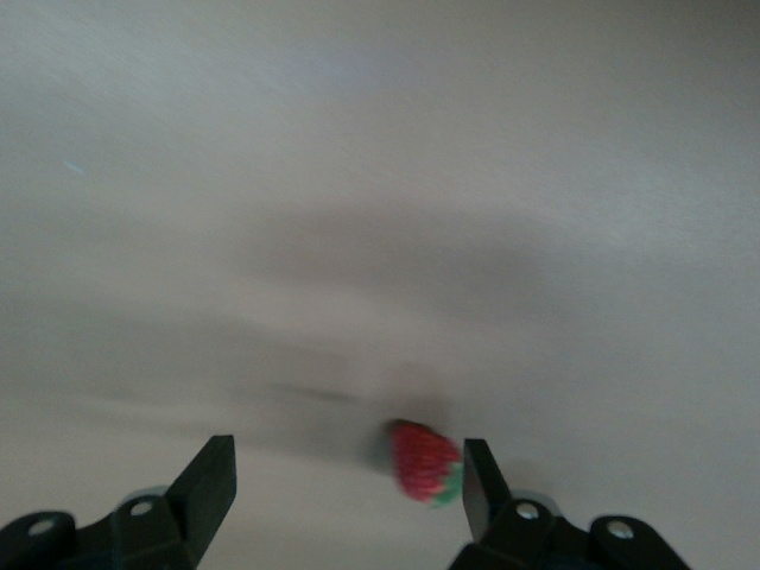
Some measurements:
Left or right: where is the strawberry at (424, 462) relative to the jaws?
right
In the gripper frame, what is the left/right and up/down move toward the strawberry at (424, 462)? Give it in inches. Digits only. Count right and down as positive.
(1.2, 0.9)
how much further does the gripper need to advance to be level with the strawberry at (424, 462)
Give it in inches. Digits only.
1.5
